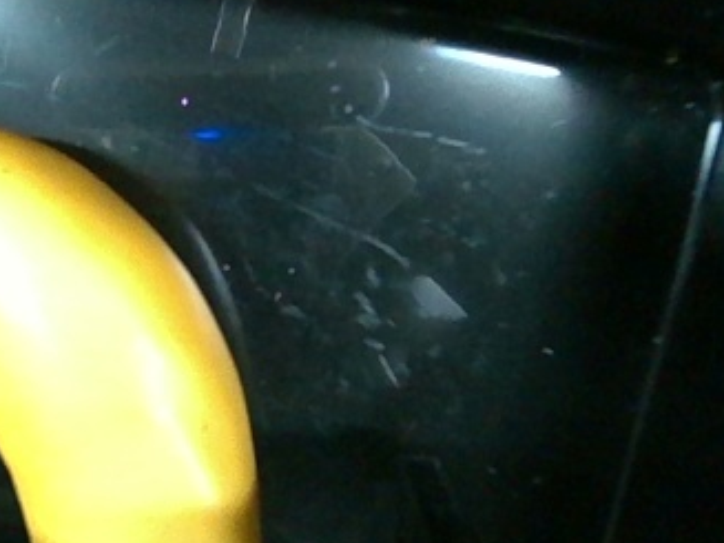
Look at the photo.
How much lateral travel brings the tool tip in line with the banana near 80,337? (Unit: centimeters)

From here, 1.2 centimeters left.

